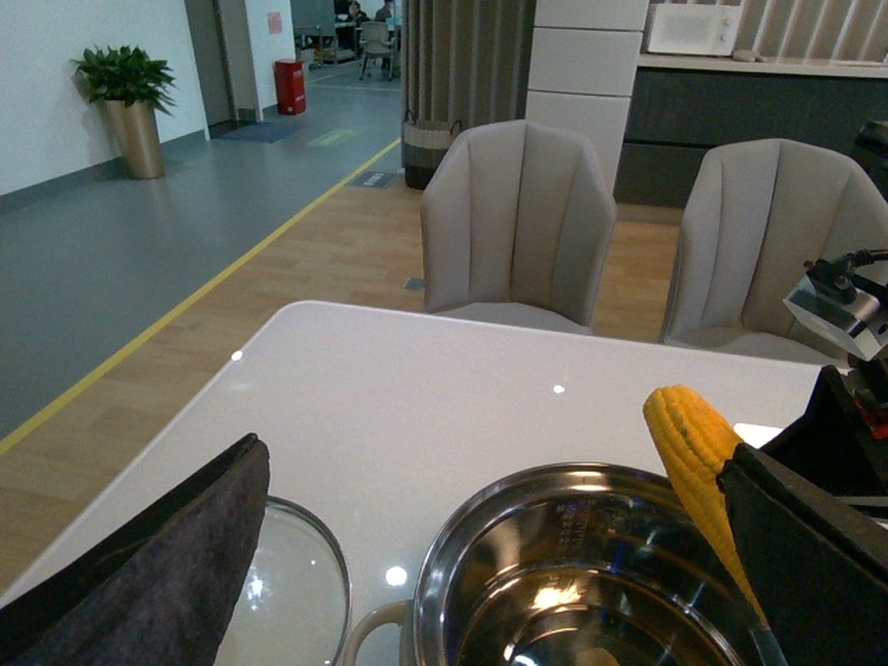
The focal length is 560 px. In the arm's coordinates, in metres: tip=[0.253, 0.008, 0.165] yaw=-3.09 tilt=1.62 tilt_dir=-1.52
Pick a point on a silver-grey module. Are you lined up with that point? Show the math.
Silver-grey module: pixel (838, 307)
Spot straight below the gripper: below the picture
Offset right in the picture ≈ 0.167 m
Offset up in the picture ≈ 0.143 m
Picture right, in the arm's axes = (cos(yaw), sin(yaw)) = (cos(-3.09), sin(-3.09)) = (-0.999, -0.052)
Picture up, in the arm's axes = (-sin(yaw), cos(yaw)) = (0.052, -0.999)
Move = offset right × picture right + offset up × picture up = 0.167 × (-0.999, -0.052) + 0.143 × (0.052, -0.999) = (-0.159, -0.152) m
New position = tip + move = (0.253, 0.008) + (-0.159, -0.152) = (0.094, -0.144) m
Distance to move = √((-0.159)² + (-0.152)²) = 0.220 m
Lined up (within 0.02 m)? 0.220 ≥ 0.02, so no
